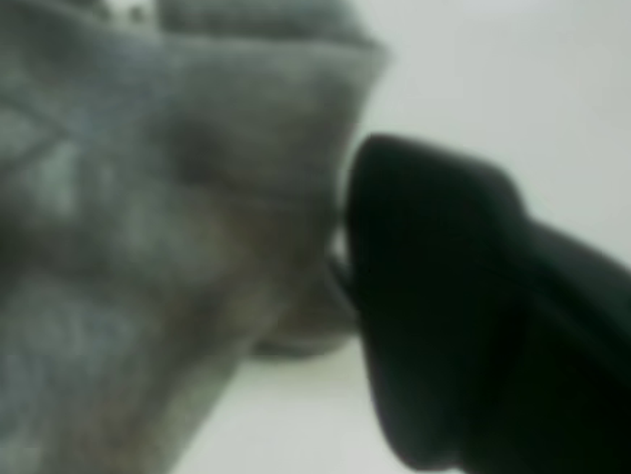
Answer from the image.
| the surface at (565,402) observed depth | 76 mm. |
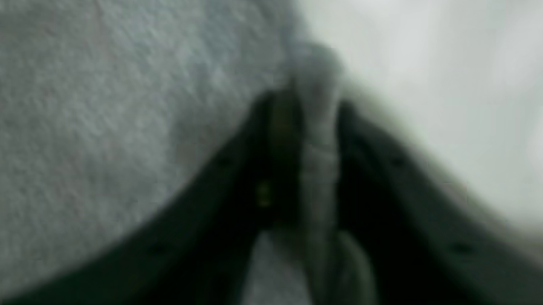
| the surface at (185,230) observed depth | 67 mm. |
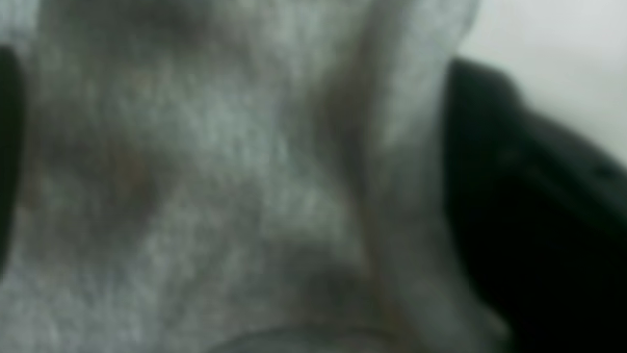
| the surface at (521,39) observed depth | 125 mm. |
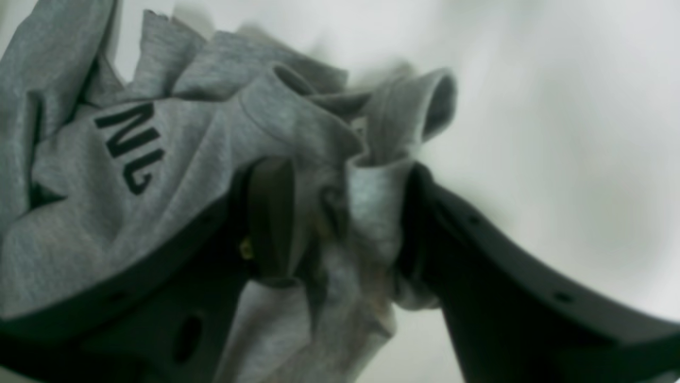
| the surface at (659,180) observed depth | 128 mm. |
